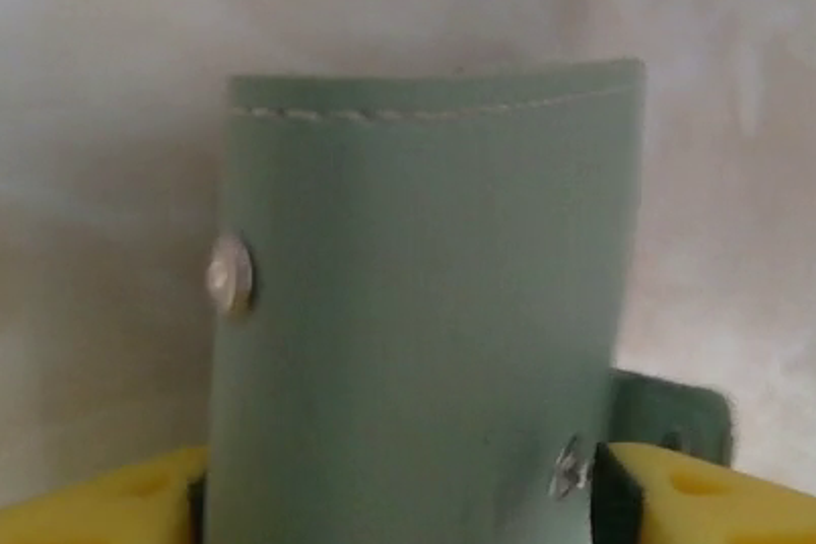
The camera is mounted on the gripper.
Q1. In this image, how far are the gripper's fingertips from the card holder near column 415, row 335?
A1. 31 millimetres.

